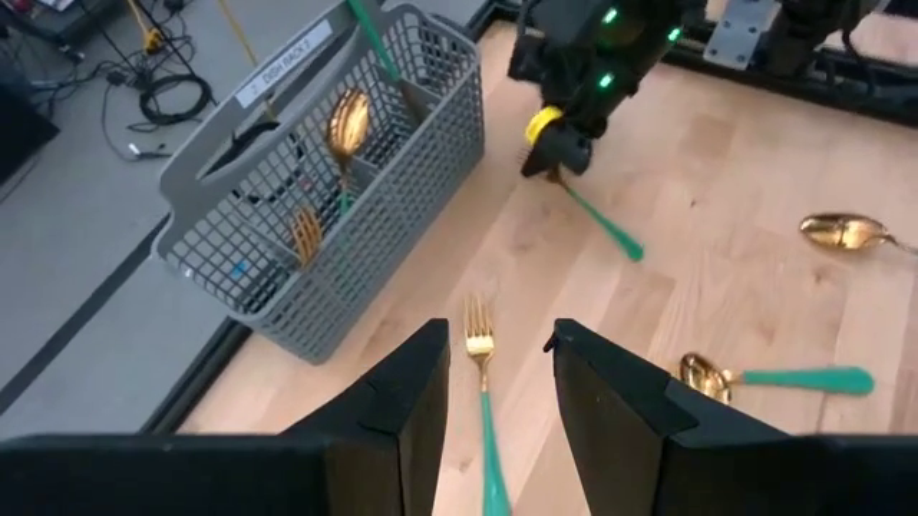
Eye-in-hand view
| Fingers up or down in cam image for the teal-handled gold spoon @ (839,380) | down |
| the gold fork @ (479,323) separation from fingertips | 34.1 cm |
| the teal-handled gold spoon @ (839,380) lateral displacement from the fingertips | right by 30.7 cm |
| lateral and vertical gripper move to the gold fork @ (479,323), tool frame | right by 0.5 cm, then down by 15.3 cm |
